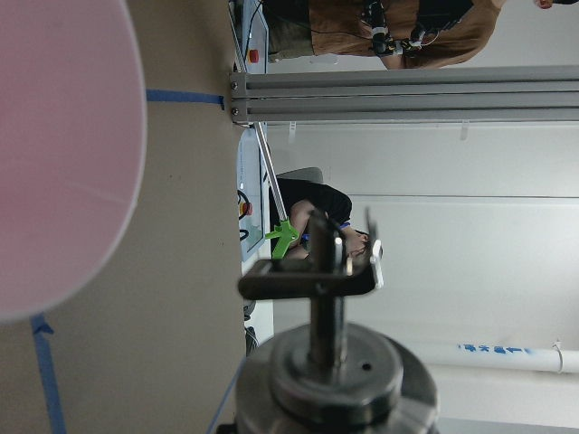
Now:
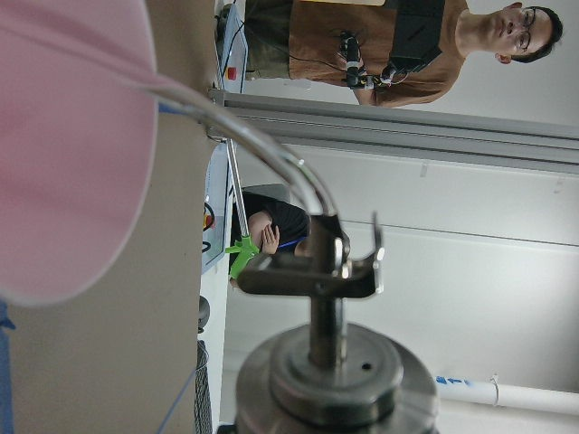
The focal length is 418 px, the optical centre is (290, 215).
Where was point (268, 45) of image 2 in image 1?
[289, 23]
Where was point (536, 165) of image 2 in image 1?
out of view
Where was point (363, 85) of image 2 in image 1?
[391, 51]
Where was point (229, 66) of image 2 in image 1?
[250, 49]
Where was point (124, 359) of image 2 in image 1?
[171, 352]
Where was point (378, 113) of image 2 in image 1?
[408, 77]
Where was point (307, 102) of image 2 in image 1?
[331, 74]
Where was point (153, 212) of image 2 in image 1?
[184, 205]
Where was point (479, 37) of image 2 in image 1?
out of view
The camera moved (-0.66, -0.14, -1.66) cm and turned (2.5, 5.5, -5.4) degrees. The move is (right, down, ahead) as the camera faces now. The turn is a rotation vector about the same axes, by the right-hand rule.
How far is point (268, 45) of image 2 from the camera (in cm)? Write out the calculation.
In image 1: (289, 23)
Lens distortion: small
Without the rotation = (289, 23) rotated by (-2.5, -5.5, 5.4) degrees = (266, 43)
Disparity in x = 266 - 268 = -2 px, too small to triangulate
Depth by eye: about 150.0 cm
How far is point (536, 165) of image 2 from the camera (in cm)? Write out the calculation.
In image 1: out of view, so can't triangulate
Depth by eye: about 55.2 cm
